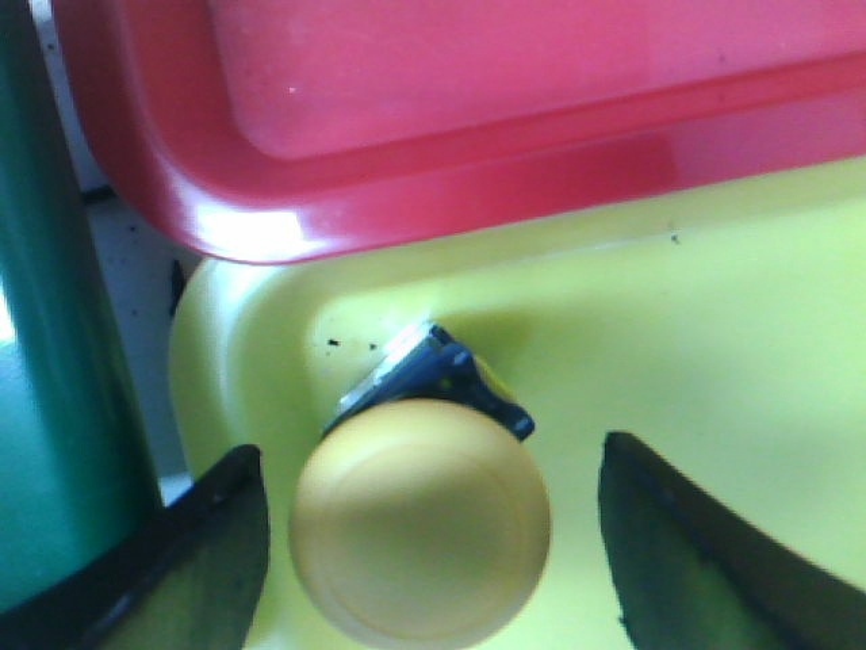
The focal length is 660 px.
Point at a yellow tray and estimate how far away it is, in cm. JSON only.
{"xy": [693, 321], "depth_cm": 17.4}
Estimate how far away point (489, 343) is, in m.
0.173
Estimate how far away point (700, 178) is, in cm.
13.9
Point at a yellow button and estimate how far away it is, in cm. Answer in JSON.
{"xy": [420, 528], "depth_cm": 9.6}
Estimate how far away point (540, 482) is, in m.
0.101
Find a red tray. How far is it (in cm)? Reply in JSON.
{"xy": [272, 129], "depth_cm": 16.2}
